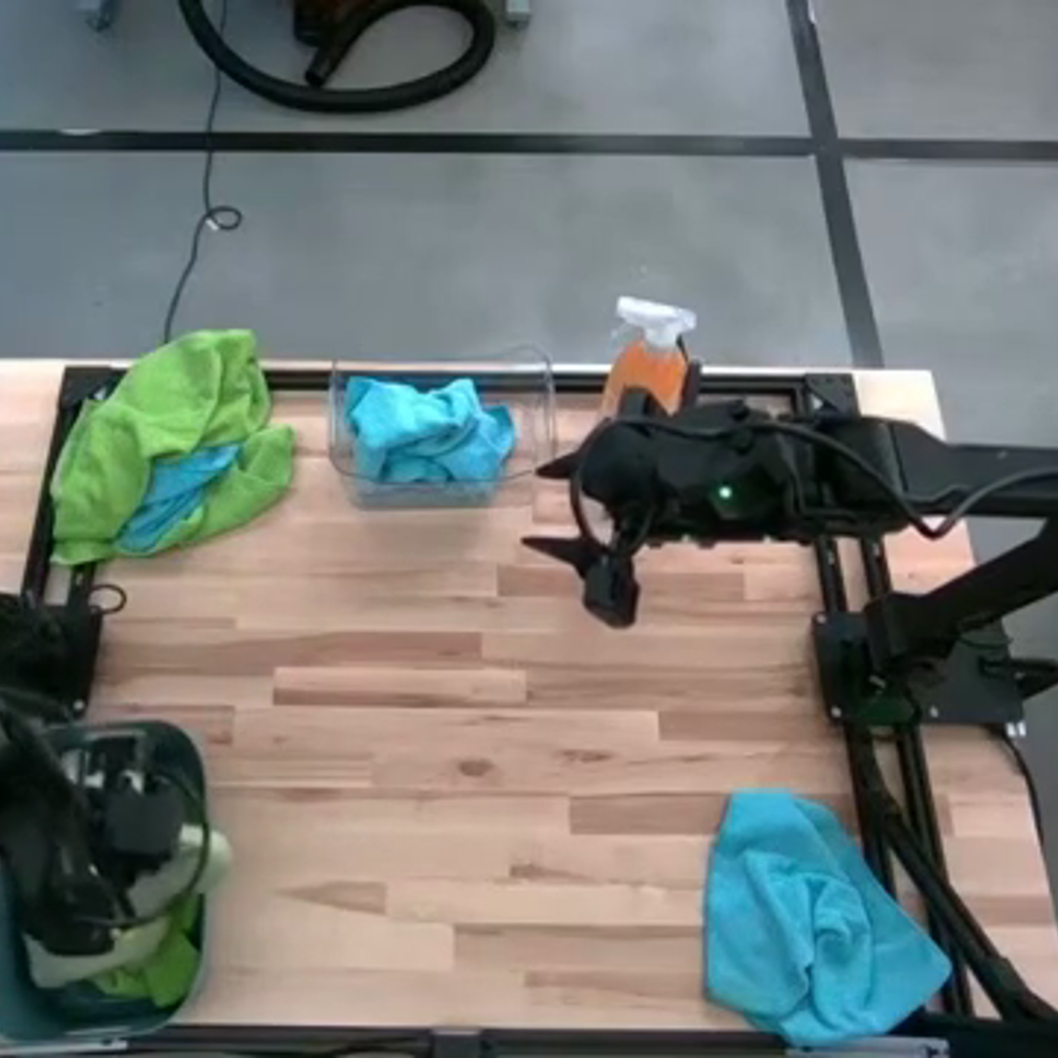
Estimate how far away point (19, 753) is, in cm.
65.2
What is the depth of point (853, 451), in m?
0.603
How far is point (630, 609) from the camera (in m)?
0.681
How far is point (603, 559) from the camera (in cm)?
67.0
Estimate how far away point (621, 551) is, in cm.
69.5
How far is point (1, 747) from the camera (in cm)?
63.6
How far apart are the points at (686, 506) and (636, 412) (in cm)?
9.4
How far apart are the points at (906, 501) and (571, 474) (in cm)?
25.6
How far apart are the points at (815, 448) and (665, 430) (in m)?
0.133
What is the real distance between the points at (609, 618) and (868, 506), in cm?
18.9
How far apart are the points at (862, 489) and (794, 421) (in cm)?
6.4
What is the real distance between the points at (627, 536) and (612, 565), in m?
0.038
